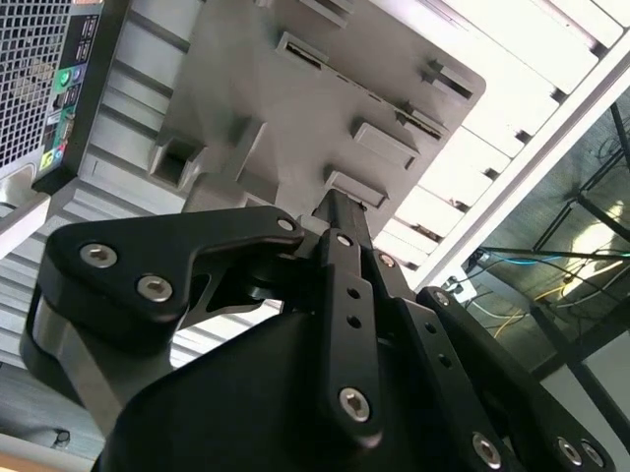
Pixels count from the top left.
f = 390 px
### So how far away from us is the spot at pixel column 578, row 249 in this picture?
133.3 centimetres

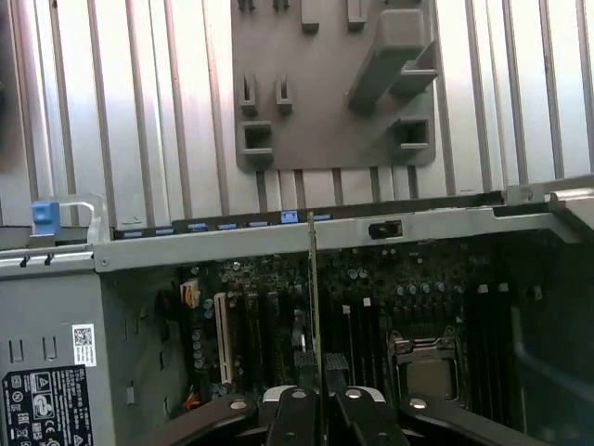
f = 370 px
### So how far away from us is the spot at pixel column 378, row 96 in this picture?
35.5 centimetres

